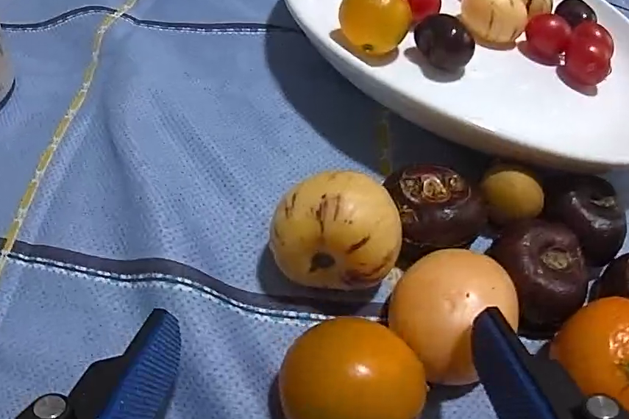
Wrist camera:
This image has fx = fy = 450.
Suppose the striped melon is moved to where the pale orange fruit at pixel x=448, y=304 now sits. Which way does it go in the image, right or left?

right

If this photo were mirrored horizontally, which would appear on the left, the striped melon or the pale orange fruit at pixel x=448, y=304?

the pale orange fruit

